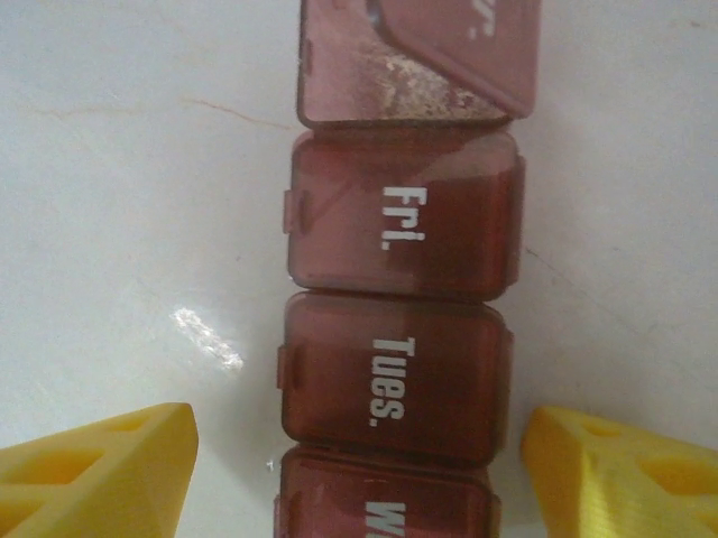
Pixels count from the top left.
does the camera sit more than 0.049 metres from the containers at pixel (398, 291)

yes

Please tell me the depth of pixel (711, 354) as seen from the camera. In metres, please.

about 0.084 metres

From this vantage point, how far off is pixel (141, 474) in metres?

about 0.072 metres

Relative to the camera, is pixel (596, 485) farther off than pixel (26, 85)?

no

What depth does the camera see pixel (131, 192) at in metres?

about 0.109 metres

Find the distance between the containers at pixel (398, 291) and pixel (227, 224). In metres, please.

about 0.048 metres

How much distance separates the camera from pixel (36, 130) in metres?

about 0.114 metres

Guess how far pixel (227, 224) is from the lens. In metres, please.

about 0.103 metres

